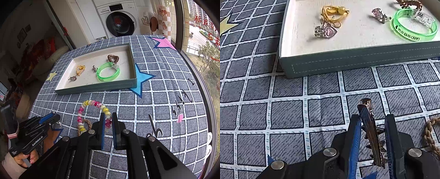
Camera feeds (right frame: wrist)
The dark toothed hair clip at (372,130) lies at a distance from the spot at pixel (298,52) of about 158mm.
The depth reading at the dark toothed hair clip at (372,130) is 122mm.
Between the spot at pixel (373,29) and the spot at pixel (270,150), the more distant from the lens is the spot at pixel (373,29).
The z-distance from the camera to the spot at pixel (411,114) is 169mm.
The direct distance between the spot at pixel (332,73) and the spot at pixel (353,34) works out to 77mm.
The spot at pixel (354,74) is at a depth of 207mm.
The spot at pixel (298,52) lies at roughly 234mm from the camera.
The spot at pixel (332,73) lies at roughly 211mm from the camera.
